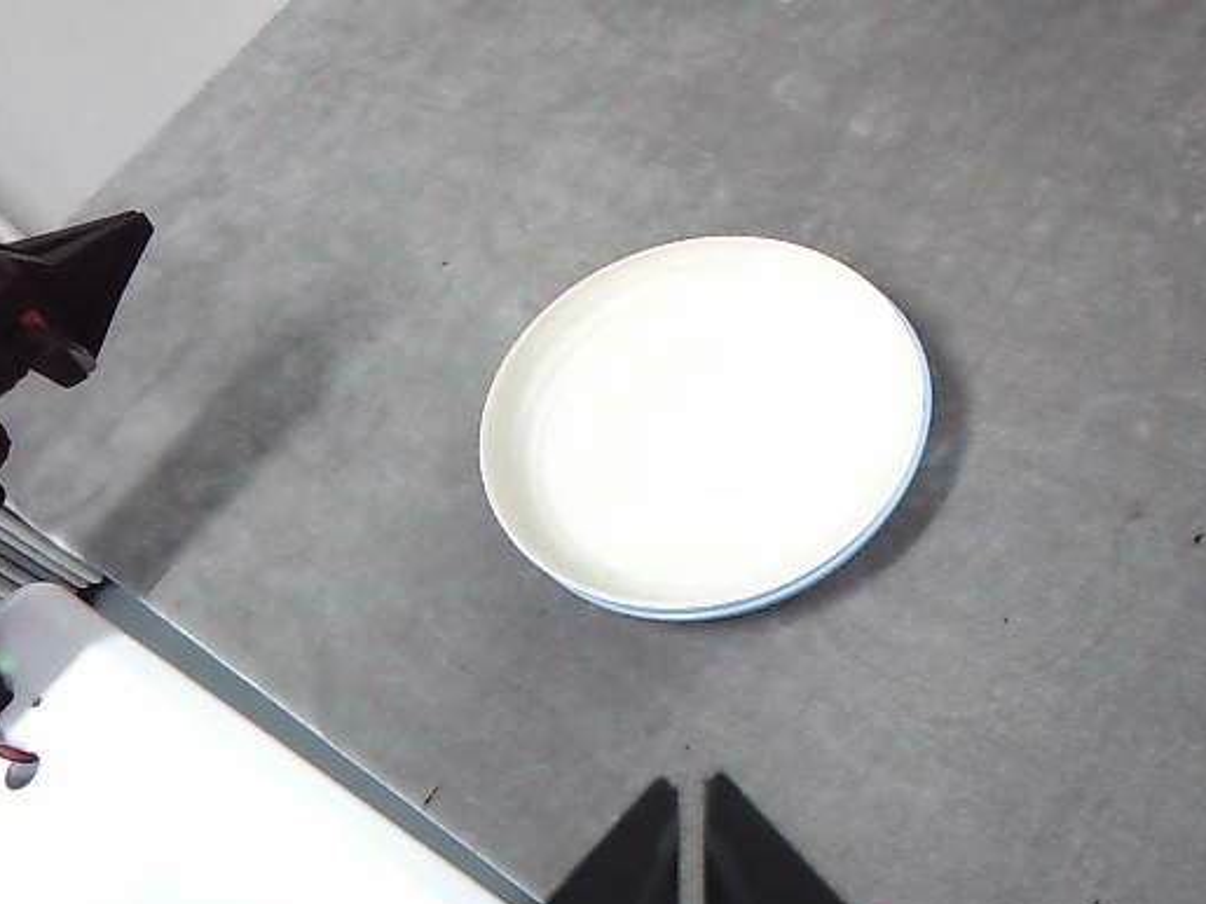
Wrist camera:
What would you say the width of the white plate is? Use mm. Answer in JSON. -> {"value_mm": 196}
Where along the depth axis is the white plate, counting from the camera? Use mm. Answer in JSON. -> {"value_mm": 496}
